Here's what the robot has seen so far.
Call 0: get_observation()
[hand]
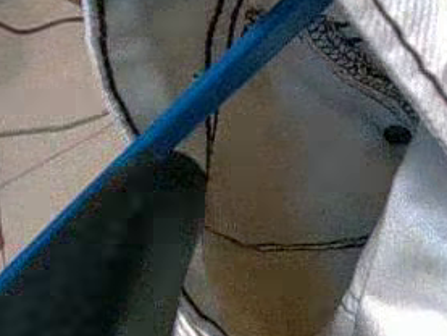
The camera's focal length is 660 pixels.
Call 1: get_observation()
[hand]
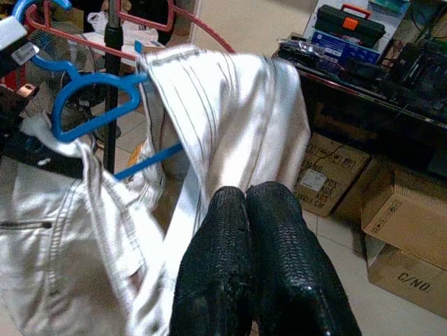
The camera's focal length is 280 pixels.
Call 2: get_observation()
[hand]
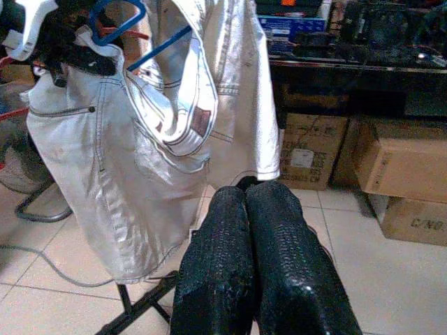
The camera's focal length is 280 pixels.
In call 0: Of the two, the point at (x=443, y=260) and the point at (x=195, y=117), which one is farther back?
The point at (x=195, y=117), I'd say.

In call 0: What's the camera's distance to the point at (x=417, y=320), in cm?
10.9 cm or so.

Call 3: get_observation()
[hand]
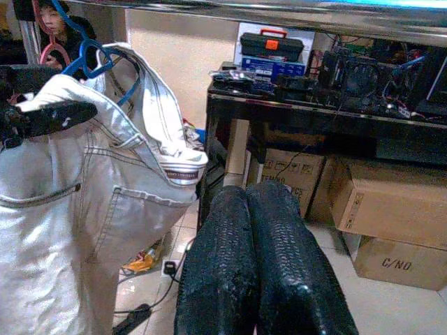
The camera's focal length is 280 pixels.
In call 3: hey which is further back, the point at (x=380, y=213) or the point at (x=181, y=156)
The point at (x=380, y=213) is more distant.

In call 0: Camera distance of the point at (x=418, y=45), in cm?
Estimated at 6.5 cm.

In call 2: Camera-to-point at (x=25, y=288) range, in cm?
It's roughly 97.6 cm from the lens.

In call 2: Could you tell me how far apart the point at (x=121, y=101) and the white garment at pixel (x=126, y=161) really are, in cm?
Somewhere around 9.0 cm.

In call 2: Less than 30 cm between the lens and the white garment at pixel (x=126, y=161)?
no

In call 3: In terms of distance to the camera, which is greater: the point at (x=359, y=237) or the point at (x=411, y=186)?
It would be the point at (x=359, y=237).

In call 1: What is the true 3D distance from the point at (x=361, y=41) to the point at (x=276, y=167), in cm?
I get 101.5 cm.

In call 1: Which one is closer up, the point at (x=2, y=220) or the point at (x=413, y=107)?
That would be the point at (x=2, y=220).

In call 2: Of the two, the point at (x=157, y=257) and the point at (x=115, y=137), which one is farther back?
It's the point at (x=157, y=257).

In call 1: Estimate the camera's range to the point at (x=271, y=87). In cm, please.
I'd say 31.3 cm.

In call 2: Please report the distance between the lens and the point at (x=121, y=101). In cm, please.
Somewhere near 37.9 cm.

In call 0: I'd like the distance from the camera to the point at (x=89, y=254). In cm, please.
Around 7.3 cm.

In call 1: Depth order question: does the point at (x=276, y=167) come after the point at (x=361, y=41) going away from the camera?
no

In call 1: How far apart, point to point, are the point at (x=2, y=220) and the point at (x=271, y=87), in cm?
roughly 30.6 cm

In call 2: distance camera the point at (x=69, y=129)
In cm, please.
Close to 36.4 cm.

